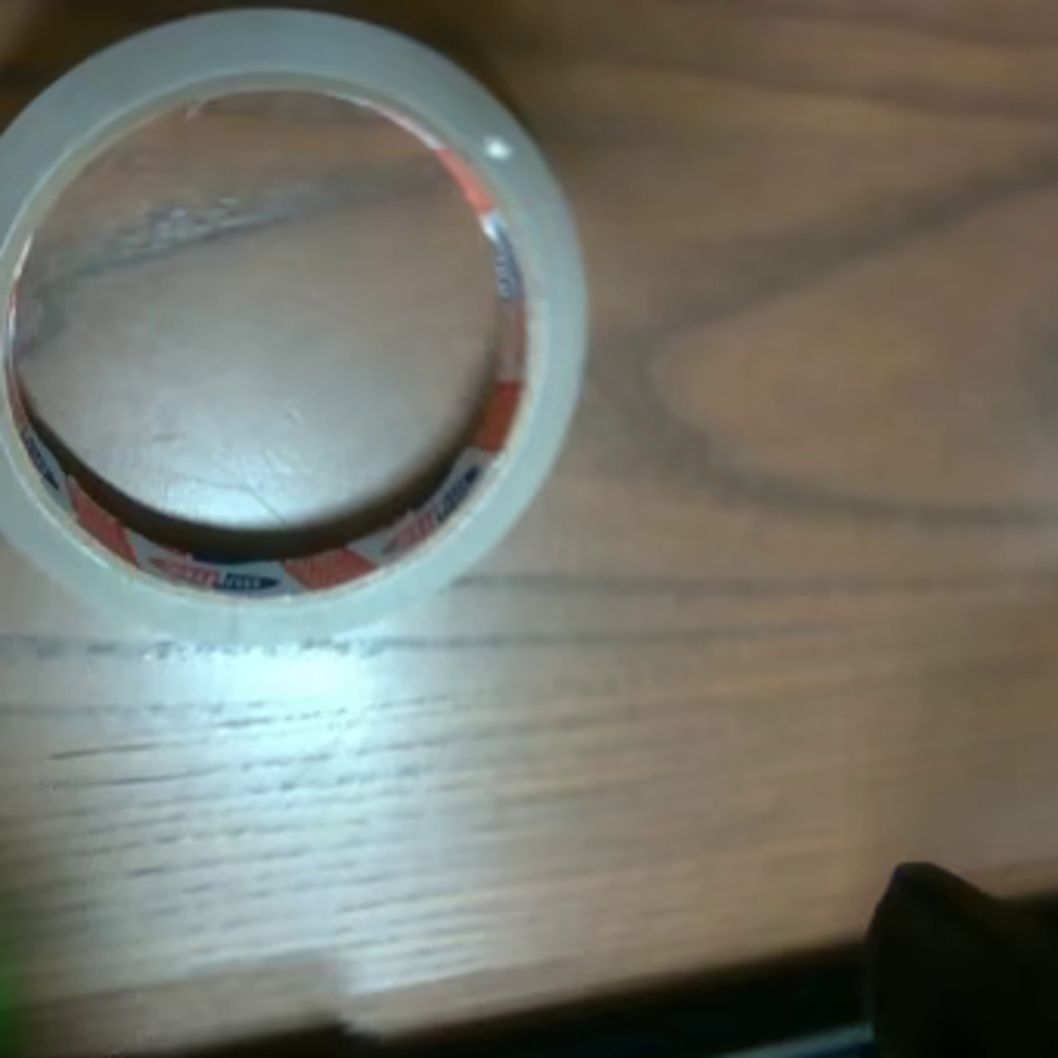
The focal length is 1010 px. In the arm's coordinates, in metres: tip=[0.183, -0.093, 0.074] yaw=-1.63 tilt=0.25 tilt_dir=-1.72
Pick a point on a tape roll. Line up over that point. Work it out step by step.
Tape roll: at (237, 51)
Where the gripper would land: (259, 528)
Gap right in the picture ≈ -0.001 m
Gap up in the picture ≈ 0.072 m
Picture right, in the arm's axes = (cos(yaw), sin(yaw)) = (cos(-1.63), sin(-1.63)) = (-0.059, -0.998)
Picture up, in the arm's axes = (-sin(yaw), cos(yaw)) = (0.998, -0.059)
Move = gap right × picture right + gap up × picture up = -0.001 × (-0.059, -0.998) + 0.072 × (0.998, -0.059) = (0.072, -0.003) m
New position = tip + move = (0.183, -0.093) + (0.072, -0.003) = (0.255, -0.096) m
Length of the move = √(0.072² + (-0.003)²) = 0.072 m
Lined up to begin with (within 0.02 m)? 0.072 ≥ 0.02, so no
